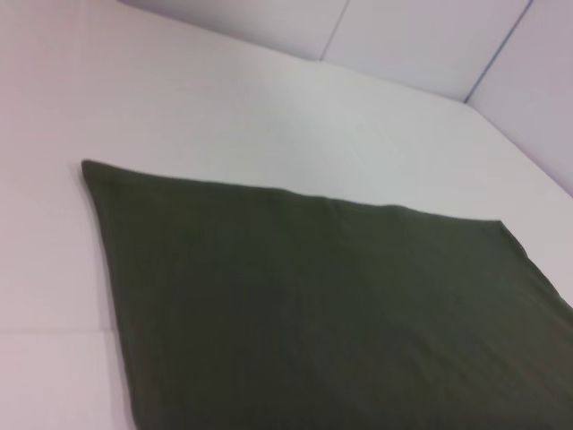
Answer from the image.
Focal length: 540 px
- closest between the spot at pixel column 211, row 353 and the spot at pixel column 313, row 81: The spot at pixel column 211, row 353
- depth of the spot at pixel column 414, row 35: 0.934 m
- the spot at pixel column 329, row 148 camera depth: 0.655 m
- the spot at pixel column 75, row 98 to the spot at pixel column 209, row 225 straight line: 0.191 m
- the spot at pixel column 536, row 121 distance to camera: 0.964 m
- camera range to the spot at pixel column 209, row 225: 0.439 m
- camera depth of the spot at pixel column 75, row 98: 0.511 m
